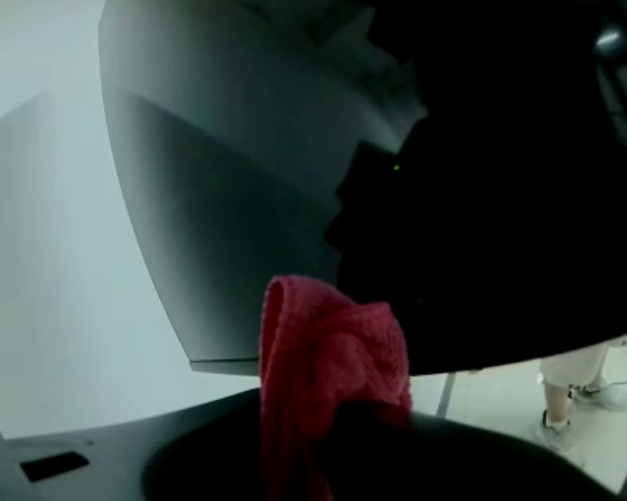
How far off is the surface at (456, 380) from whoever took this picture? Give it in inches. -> 46.7 in
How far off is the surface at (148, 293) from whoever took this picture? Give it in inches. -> 13.4 in
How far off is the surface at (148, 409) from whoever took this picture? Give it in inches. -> 10.4 in
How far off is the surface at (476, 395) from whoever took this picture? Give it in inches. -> 39.0 in
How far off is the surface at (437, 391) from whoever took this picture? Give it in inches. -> 41.1 in
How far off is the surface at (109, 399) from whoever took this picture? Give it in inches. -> 9.2 in
